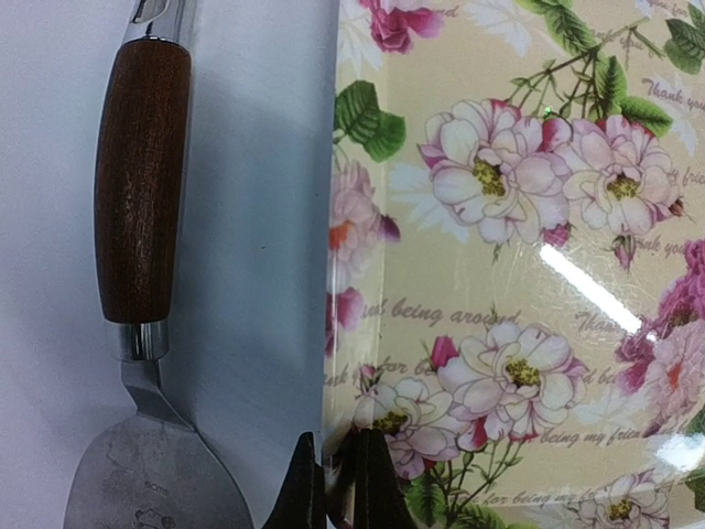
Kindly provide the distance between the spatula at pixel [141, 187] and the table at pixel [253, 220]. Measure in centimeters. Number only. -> 3.2
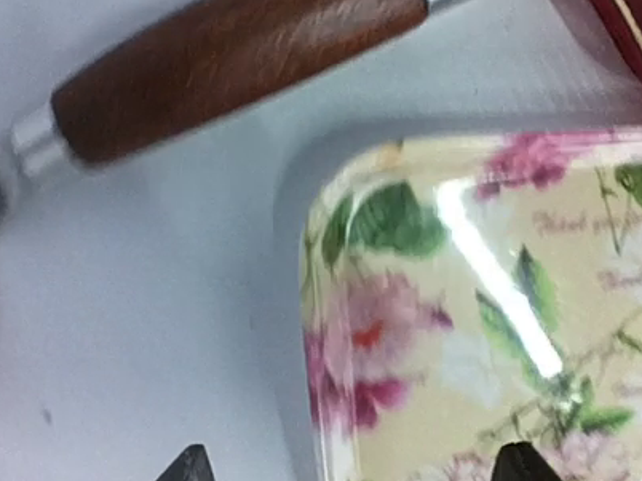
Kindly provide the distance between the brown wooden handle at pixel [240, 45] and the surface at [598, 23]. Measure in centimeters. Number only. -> 8.9
